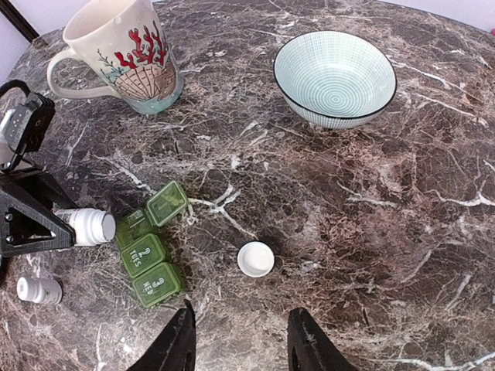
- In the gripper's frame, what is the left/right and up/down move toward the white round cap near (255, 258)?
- 1.2 cm to the right; 5.9 cm down.
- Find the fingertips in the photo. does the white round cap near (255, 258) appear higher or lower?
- Higher.
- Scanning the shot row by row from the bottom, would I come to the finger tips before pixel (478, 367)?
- No.
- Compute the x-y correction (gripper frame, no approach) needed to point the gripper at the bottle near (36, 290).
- 21.9 cm to the left; 10.4 cm down.
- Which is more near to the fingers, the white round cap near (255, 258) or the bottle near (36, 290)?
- The white round cap.
